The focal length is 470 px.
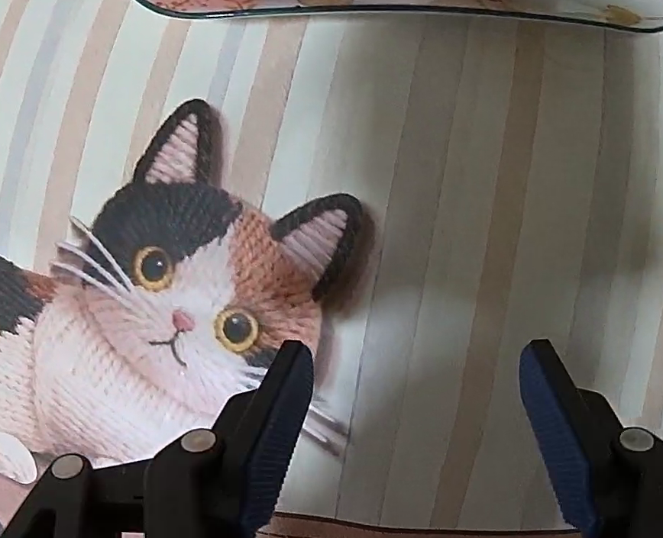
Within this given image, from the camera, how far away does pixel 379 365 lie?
167mm

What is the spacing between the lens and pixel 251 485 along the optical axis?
77 mm

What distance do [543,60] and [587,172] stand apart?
0.049m

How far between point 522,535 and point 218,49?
236 mm

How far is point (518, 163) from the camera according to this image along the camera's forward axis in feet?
0.529

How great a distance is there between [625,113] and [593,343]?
0.097 metres

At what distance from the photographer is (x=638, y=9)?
0.137m

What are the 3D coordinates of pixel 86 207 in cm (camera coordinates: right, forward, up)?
(-9.9, 16.9, 2.2)

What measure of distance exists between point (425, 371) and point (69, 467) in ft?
0.413

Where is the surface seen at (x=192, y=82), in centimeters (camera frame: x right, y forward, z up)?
(-5.6, 16.5, 6.9)

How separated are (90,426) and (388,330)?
132mm

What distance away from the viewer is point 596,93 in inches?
6.23

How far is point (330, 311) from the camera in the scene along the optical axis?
167 mm

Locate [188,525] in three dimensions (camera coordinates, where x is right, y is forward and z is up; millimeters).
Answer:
(-23, 61, -39)

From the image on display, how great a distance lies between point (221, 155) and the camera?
166 millimetres

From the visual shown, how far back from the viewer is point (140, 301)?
16.9cm

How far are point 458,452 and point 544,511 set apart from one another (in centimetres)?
5.3

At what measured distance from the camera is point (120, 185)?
0.550 ft
